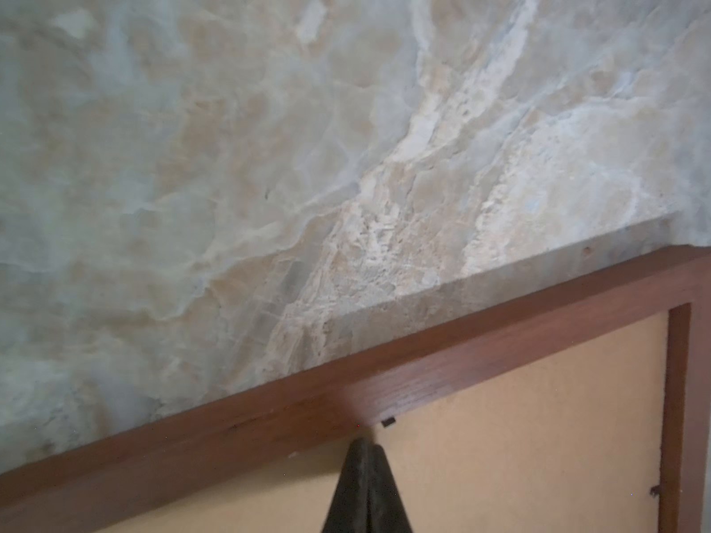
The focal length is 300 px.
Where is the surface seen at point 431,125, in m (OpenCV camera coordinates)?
(0.022, -0.039, 0.089)

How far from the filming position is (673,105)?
0.106 meters

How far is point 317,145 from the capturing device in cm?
8.3

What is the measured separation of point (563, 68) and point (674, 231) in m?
0.079

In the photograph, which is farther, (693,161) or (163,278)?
(693,161)

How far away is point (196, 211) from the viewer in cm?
8.0

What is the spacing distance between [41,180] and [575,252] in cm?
15.8

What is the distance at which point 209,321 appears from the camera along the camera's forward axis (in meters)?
0.085

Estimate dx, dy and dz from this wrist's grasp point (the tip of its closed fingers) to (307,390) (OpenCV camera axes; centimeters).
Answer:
(-1.5, -2.2, -0.8)

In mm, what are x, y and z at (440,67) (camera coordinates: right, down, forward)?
(24, -53, 87)

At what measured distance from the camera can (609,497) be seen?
0.123 metres

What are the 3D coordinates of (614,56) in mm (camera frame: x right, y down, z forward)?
(85, -64, 98)

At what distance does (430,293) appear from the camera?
0.319 feet

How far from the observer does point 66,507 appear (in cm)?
7.3

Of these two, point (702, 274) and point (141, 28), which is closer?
point (141, 28)

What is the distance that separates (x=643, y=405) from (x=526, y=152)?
0.364 feet

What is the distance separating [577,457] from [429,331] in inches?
3.34

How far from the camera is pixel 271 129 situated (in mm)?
81

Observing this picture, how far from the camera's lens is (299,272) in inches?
3.45

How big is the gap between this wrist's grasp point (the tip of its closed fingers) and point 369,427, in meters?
0.007

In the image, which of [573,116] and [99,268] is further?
[573,116]

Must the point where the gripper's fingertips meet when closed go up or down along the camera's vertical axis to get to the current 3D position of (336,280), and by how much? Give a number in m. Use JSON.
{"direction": "up", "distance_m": 0.051}

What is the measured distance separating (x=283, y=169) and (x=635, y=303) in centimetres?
12.4

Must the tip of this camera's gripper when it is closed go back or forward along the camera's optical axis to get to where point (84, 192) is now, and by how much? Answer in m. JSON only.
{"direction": "back", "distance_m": 0.017}

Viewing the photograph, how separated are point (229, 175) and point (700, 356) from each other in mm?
183
